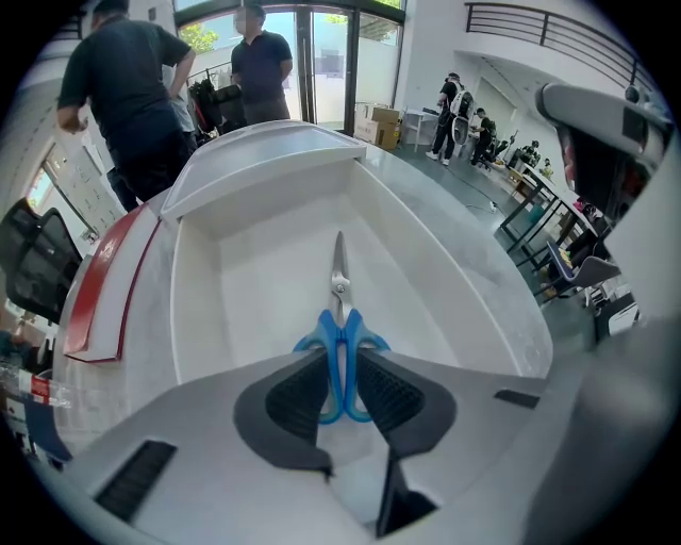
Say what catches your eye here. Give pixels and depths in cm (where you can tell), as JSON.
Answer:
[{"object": "open white rectangular box", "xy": [213, 266]}, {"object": "flipped-open lid", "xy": [266, 160]}, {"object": "steel-bladed scissors", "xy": [339, 290], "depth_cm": 10.8}]

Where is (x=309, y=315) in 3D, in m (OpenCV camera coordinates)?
(-0.022, 0.030, 0.108)

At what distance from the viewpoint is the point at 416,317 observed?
0.111 meters

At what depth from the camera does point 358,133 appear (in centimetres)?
230.0

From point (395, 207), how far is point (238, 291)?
13.9 centimetres

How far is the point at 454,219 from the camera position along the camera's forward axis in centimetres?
21.0

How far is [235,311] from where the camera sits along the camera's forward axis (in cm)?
10.5

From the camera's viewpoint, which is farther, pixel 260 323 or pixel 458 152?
pixel 458 152

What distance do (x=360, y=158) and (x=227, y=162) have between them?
0.476 feet

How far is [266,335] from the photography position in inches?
3.99

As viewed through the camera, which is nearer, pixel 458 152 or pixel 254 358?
pixel 254 358

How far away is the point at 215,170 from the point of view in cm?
12.6

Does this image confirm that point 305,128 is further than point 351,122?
No

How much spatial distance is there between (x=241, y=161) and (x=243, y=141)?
0.074 meters

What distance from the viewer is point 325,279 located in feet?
0.381

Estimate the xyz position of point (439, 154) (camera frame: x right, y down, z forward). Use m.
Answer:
(1.747, -2.079, 2.203)

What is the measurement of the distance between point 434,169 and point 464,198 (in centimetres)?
74.7

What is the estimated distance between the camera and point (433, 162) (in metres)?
2.153
